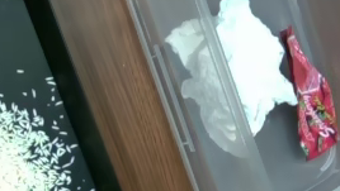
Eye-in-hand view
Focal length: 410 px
(1) Assess if the black tray seen at column 71, row 101 is at a larger distance from the camera than pixel column 317, row 62.
Solution: nope
(2) What's the camera depth reading for pixel column 211, row 153 (m)? Tell me briefly.
Solution: Approximately 0.389 m.
(3) the depth at pixel column 294, row 104 (m)? Tell me briefly.
Solution: 0.442 m.
